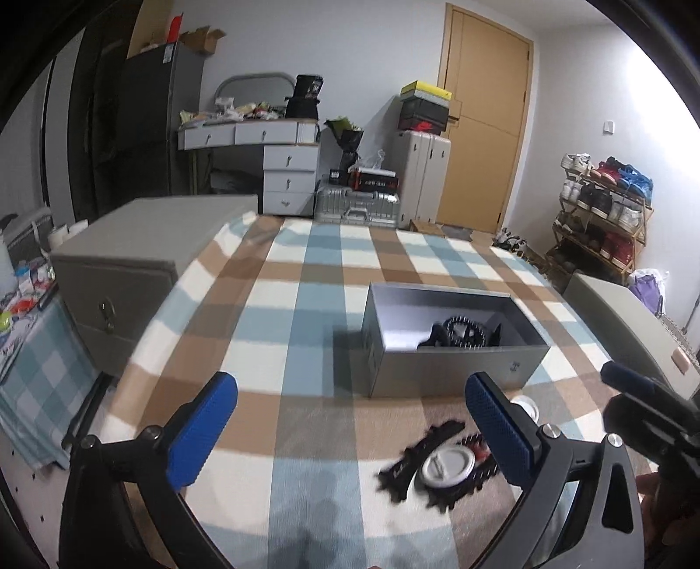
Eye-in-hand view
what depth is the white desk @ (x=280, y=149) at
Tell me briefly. Its depth is about 142.0 centimeters.
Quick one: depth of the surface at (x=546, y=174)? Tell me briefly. It's about 164.4 centimeters away.
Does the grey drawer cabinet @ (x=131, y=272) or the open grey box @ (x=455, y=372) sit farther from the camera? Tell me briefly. It would be the grey drawer cabinet.
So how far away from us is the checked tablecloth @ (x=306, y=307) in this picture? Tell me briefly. 33.2 centimeters or so.
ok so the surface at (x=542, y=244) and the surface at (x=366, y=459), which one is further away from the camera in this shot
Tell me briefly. The surface at (x=542, y=244) is farther.
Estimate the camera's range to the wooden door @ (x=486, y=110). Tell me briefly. It's 165.3 centimeters away.
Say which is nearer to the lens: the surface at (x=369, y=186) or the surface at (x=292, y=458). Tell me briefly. The surface at (x=292, y=458) is nearer the lens.
